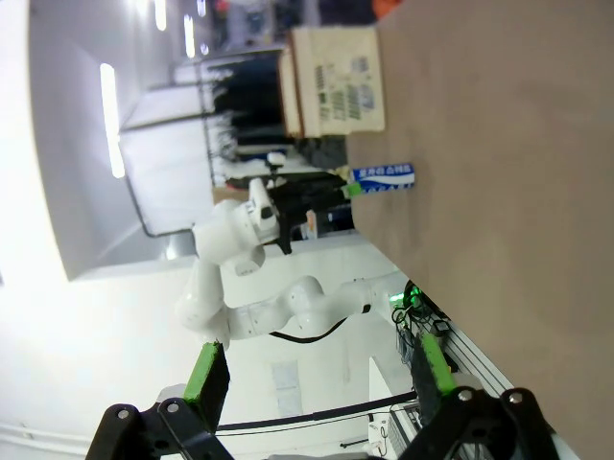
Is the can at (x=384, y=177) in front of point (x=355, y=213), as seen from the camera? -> Yep.
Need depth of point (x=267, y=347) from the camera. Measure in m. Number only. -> 1.780
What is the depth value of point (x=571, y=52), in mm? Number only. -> 235
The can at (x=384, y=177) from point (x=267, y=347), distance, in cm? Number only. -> 138.0
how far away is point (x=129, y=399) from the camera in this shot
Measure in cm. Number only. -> 189.7
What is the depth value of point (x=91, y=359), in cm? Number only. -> 179.9
